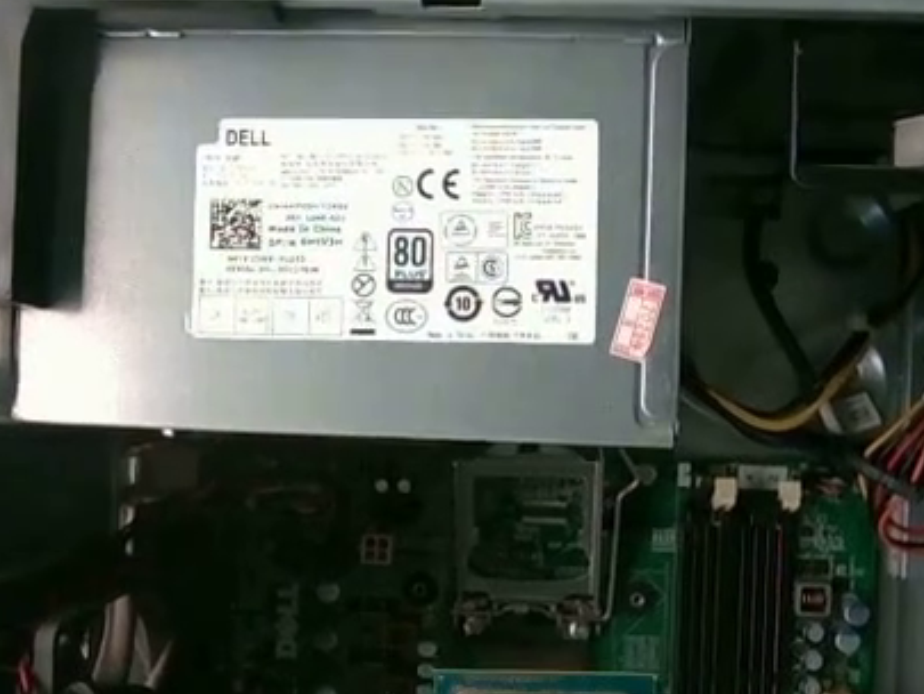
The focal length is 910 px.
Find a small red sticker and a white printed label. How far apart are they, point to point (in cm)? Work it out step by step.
Small red sticker: pixel (646, 297), depth ≈ 17.0 cm
White printed label: pixel (341, 229), depth ≈ 17.3 cm
Gap in the image plane ≈ 5.9 cm
Depth gap = 17.3 - 17.0 = 0.3 cm
Distance = √(gap in the image plane² + depth gap²) = √(5.9² + 0.3²) = 5.9 cm
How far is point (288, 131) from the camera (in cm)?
17.3
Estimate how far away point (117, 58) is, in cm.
17.5
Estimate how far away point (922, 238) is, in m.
0.301
